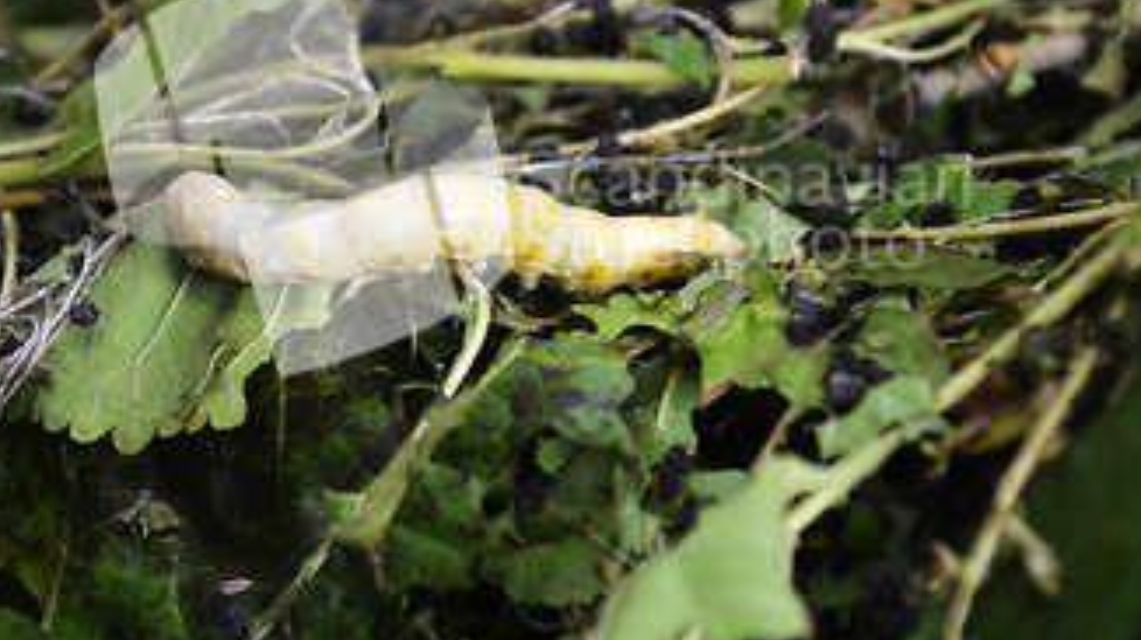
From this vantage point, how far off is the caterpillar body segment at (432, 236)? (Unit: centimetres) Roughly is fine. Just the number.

13

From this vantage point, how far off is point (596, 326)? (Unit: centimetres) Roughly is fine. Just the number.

13

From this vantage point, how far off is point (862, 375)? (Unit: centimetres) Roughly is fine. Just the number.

12

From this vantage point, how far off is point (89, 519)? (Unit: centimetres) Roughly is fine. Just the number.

14

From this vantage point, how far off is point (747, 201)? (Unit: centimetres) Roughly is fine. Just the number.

15

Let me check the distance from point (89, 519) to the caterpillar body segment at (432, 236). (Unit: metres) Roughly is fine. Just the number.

0.05

